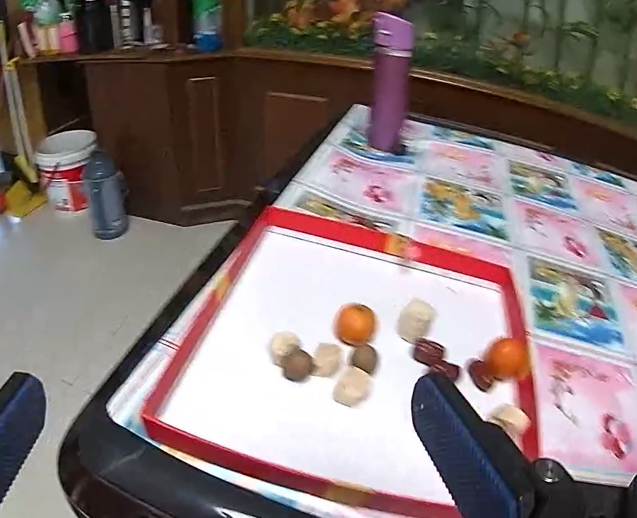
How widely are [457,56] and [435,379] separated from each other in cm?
153.6

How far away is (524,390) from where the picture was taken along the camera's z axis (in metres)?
0.305

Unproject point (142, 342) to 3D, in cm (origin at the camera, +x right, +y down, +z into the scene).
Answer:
(-14.2, 6.9, 33.1)

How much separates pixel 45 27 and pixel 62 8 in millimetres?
175

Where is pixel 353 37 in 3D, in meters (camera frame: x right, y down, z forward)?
(0.154, -0.763, 1.378)

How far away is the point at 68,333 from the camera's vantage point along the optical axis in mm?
1219

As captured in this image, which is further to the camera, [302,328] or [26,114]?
[26,114]

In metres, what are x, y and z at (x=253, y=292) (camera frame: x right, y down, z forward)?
(-0.055, 0.029, 0.369)

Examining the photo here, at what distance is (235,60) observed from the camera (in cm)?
146.0

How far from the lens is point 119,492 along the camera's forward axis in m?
0.221

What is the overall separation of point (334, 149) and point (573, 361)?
1.479ft

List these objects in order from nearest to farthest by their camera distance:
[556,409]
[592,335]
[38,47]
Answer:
[556,409], [592,335], [38,47]

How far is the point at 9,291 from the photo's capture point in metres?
1.316

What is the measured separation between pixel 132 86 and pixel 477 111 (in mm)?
1251

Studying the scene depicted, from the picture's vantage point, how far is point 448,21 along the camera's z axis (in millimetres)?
1309

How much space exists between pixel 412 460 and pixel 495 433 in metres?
0.203

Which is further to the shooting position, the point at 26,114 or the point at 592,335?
the point at 26,114

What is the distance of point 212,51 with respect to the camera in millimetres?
1423

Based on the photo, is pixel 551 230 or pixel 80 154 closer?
pixel 551 230

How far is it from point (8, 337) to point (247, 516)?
1345 mm

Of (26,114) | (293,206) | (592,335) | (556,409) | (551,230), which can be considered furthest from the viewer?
(26,114)

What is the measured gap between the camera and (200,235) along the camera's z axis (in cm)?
173.9

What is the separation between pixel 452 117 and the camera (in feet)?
4.556
